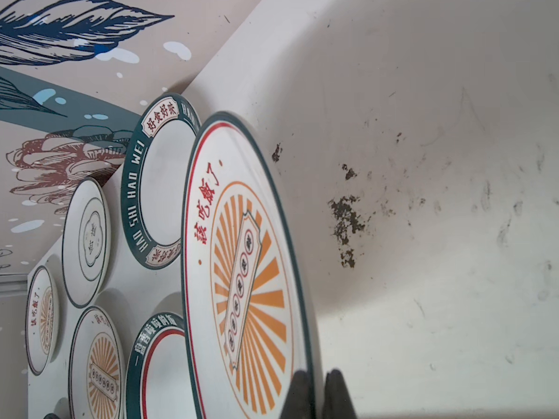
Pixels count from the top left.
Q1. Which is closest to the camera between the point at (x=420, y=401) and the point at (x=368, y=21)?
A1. The point at (x=420, y=401).

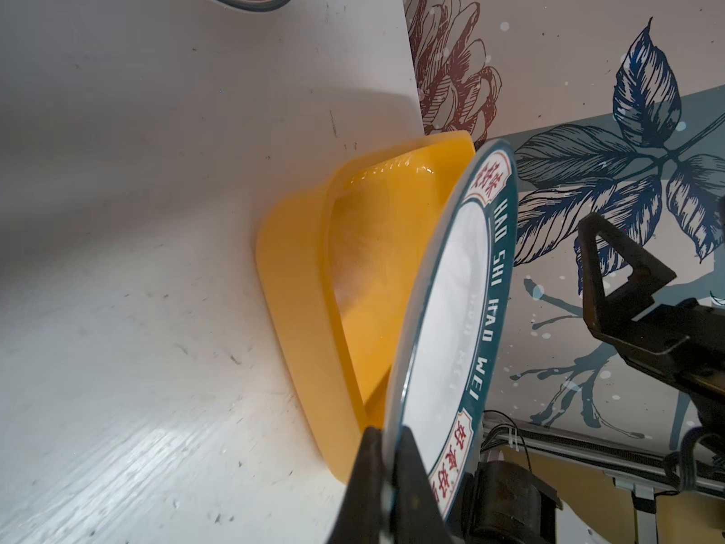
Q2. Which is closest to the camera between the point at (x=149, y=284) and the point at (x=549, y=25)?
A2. The point at (x=149, y=284).

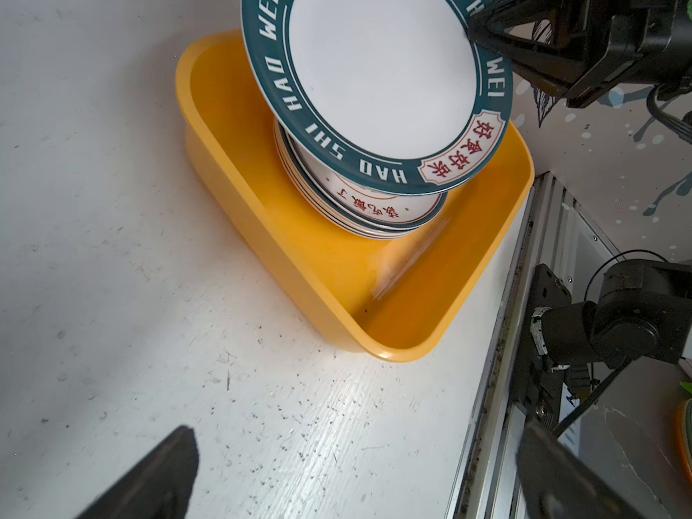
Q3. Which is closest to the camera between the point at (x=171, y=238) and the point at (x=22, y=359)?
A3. The point at (x=22, y=359).

